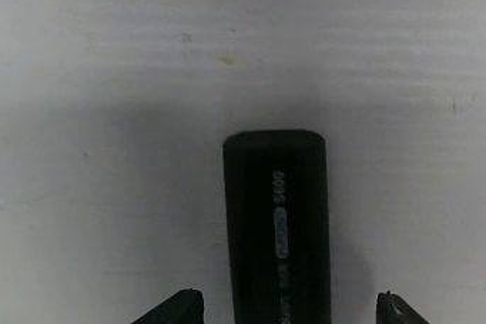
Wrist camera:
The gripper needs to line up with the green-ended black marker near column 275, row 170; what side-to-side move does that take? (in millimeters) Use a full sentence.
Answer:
Laterally, the green-ended black marker near column 275, row 170 lies away from the gripper tips by 2 mm left.
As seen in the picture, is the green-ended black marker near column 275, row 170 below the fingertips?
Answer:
No.
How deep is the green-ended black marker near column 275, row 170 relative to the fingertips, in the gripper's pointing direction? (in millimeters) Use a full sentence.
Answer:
The gripper's remaining advance to be level with the green-ended black marker near column 275, row 170 is 12 mm.
